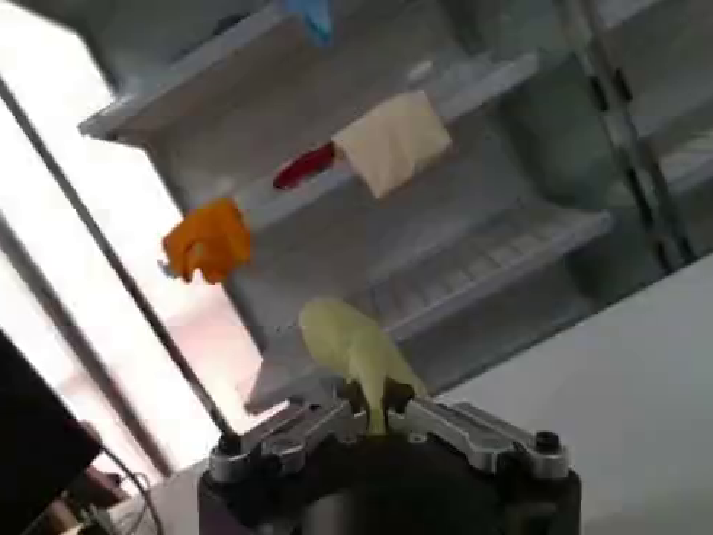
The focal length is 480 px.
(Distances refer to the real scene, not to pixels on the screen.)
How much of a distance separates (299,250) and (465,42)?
733 millimetres

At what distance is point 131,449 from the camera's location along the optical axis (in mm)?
1792

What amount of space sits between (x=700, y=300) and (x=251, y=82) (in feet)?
3.889

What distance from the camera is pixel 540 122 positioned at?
111.8 centimetres

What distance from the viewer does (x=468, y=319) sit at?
1.408 m

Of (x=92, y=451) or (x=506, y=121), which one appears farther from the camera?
(x=506, y=121)

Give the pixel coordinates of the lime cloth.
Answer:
(356,354)

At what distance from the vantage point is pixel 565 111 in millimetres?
990

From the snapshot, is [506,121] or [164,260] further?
[506,121]

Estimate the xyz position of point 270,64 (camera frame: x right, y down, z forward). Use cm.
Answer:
(-23.0, -54.0, 127.4)

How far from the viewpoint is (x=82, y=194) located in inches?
61.72

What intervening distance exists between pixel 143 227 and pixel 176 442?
83.8 cm

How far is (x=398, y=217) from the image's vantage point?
1388mm

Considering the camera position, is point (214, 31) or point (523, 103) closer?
point (523, 103)

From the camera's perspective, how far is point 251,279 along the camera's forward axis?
1.411 metres

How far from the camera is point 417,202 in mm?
1381

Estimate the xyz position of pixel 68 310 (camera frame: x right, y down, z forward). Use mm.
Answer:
(-1035, 154, 1685)

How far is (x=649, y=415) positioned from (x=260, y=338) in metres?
1.153
